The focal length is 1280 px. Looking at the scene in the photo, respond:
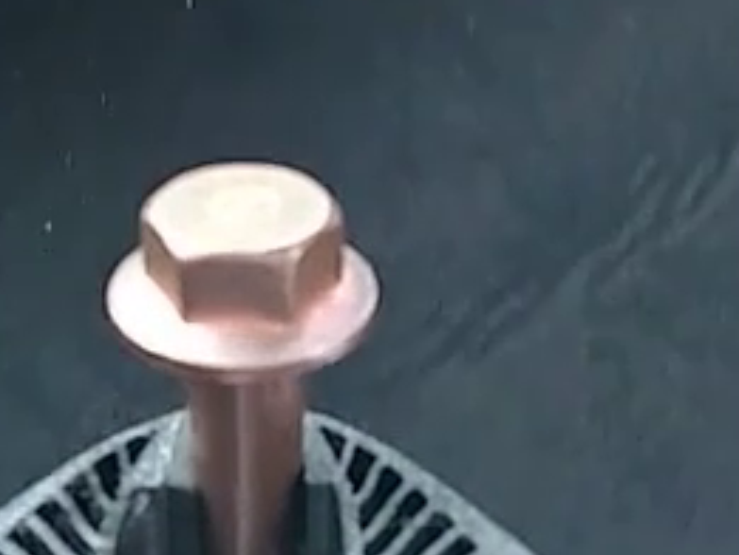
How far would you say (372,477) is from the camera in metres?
0.118

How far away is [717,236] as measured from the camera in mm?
348

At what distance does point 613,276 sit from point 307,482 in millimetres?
223

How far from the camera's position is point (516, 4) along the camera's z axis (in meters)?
0.390

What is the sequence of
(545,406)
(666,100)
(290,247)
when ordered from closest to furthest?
1. (290,247)
2. (545,406)
3. (666,100)

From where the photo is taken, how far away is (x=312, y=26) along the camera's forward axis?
370 millimetres

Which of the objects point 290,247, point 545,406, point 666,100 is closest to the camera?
point 290,247

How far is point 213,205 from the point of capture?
112 millimetres

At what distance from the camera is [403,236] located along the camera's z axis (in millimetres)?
330

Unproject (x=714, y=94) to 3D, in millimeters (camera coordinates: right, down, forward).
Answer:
(102, -54, 381)

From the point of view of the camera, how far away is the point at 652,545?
29.0cm

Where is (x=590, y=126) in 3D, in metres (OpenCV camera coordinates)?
(0.063, -0.043, 0.364)

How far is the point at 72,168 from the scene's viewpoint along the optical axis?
0.325m

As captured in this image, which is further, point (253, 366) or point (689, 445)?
point (689, 445)

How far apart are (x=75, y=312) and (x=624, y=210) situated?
0.484 ft

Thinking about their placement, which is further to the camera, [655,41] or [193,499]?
[655,41]

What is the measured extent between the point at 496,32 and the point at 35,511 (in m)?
0.293

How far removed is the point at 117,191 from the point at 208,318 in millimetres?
221

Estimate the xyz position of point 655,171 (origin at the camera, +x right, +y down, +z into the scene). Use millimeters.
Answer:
(79, -30, 358)

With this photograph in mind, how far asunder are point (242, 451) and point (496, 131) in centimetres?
25.2

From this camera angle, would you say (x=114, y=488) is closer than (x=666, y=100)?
Yes

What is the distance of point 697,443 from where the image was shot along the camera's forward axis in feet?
1.010

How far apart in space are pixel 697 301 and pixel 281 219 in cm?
24.2
